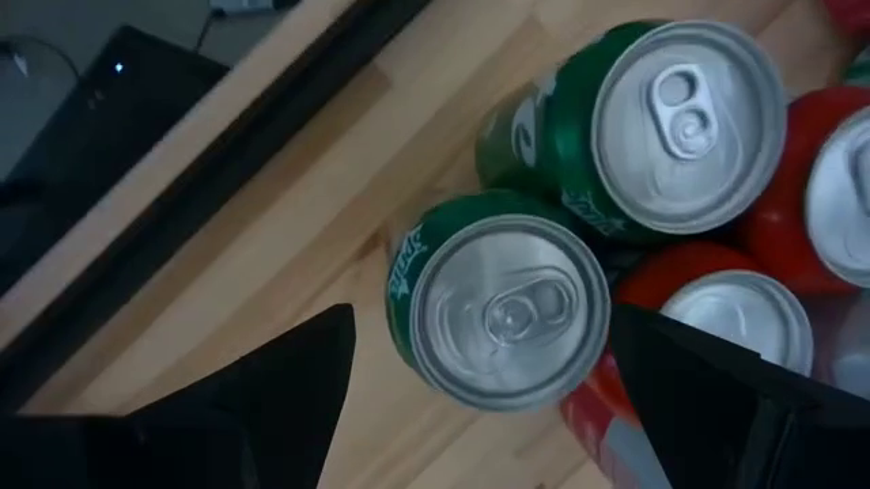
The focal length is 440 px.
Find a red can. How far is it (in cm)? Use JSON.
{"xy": [714, 319], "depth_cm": 12.3}
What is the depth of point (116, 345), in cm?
22.2
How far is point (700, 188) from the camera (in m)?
0.117
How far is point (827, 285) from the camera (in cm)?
13.4
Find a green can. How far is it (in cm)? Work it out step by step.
Location: (496, 299)
Endpoints: (418, 224), (577, 382)
Size in the image = √((577 − 418)² + (382 − 224)²) = 224 px
Actual size ≈ 6.2 cm
Distance = focal length × actual size / size in the image = 440 × 6.2 / 224 = 12.2 cm
